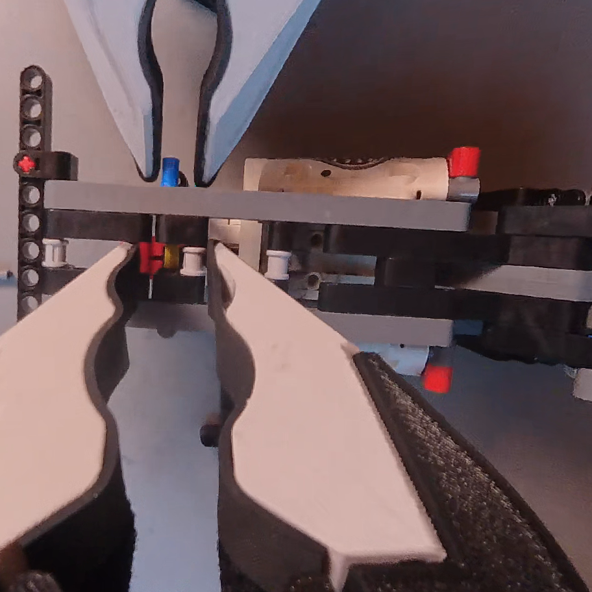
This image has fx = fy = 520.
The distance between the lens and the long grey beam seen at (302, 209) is 15 centimeters.
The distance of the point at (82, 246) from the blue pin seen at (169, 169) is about 4 centimeters.
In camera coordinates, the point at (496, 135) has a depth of 23 centimeters.
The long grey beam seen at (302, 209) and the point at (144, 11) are 6 centimeters apart.
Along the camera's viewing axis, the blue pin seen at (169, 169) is 14 centimeters out.
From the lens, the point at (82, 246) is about 15 centimeters away.
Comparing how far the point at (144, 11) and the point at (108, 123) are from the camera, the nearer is the point at (144, 11).
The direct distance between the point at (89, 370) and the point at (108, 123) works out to 14 centimeters.
